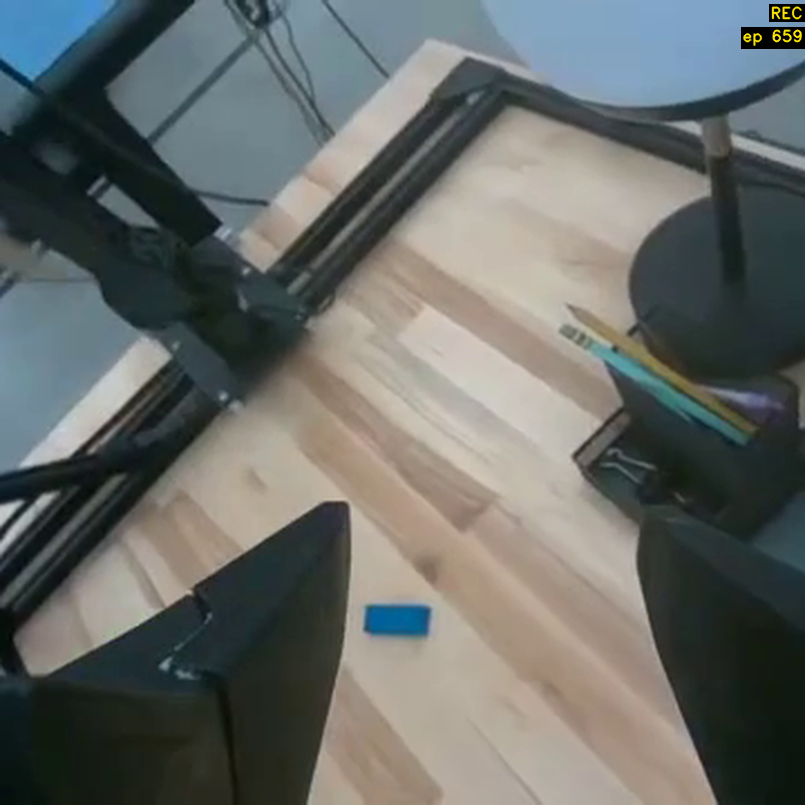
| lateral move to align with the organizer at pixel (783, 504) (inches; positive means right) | 9 |
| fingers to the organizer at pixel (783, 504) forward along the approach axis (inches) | 12 |
